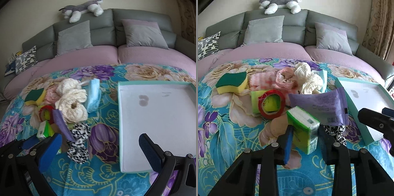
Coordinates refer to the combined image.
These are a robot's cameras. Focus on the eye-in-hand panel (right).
camera-nearest of the point at <232, 90> and the purple packet located at <320, 107>:
purple packet located at <320, 107>
point-to-point distance the point at <285, 140>–the point at <356, 82> (meters):
0.350
measured depth of the point at <342, 37> (meters):
0.750
